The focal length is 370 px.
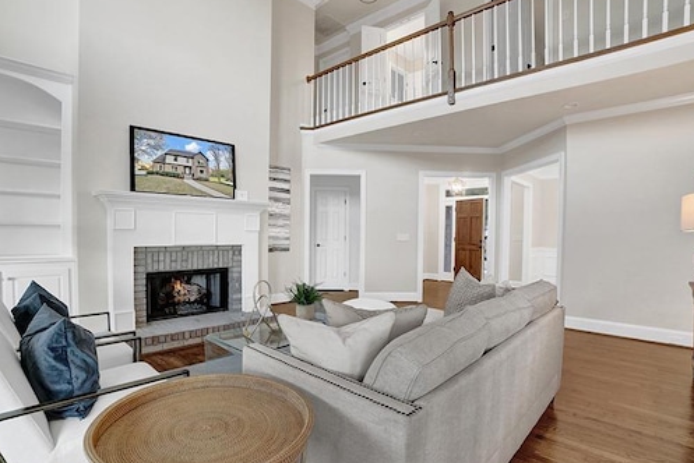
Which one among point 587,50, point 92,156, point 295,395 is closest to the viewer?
point 295,395

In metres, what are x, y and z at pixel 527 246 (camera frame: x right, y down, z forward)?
(3.47, 0.31, 7.38)

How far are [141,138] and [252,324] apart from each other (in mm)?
2288

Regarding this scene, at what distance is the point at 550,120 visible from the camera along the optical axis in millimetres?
4768

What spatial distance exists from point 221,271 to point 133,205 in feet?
4.42

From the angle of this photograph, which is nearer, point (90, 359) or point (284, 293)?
point (90, 359)

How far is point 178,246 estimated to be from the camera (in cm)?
403

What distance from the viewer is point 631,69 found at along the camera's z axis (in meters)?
3.40

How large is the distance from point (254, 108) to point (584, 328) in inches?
193

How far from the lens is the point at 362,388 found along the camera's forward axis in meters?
1.16

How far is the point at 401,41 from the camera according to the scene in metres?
4.87

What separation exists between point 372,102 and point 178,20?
2.81m

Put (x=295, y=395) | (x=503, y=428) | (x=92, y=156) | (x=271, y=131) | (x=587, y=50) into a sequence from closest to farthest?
(x=295, y=395) < (x=503, y=428) < (x=92, y=156) < (x=587, y=50) < (x=271, y=131)

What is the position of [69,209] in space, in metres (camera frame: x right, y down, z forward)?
(-2.73, -0.21, 3.40)

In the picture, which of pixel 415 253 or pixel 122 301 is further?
pixel 415 253

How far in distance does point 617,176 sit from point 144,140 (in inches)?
206

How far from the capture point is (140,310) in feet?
12.3

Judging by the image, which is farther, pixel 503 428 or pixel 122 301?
pixel 122 301

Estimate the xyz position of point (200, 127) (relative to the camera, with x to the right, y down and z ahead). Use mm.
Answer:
(-1767, -1233, 4285)

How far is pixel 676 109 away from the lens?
4.01m

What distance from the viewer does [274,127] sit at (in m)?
5.64

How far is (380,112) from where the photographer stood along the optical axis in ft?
16.8

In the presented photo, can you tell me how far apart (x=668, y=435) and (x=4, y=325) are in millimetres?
3545
